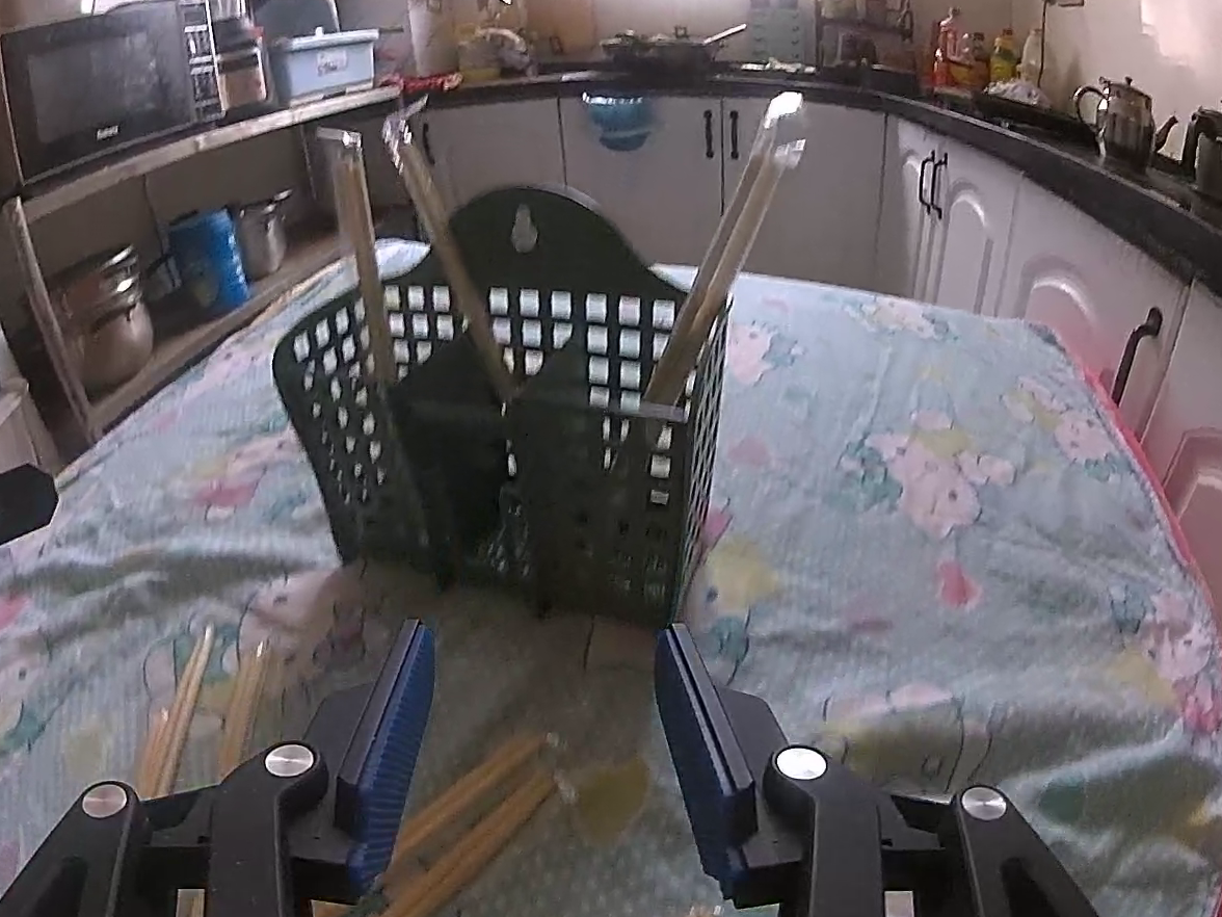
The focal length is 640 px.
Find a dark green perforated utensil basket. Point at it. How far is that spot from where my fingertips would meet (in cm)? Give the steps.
Where the fingertips would meet: at (549, 659), depth ≈ 12.9 cm
Dark green perforated utensil basket: at (576, 496), depth ≈ 23.0 cm
Ahead = object depth - fingertip depth = 23.0 - 12.9 = 10.1 cm
Right of the fingertips ≈ 1.1 cm
Down from the fingertips ≈ -3.2 cm
Total distance = √(ahead² + right² + down²) = √(10.1² + 1.1² + (-3.2)²) = 10.7 cm
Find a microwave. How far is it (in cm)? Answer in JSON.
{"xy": [79, 106], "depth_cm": 66.4}
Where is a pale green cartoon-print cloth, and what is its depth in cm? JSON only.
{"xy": [945, 576], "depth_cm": 25.9}
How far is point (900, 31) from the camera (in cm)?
132.7
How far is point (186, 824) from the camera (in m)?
0.065
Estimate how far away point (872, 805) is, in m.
0.064
